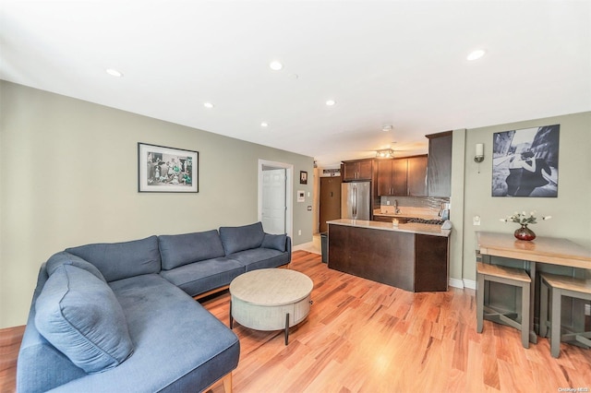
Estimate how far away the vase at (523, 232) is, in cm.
236.2
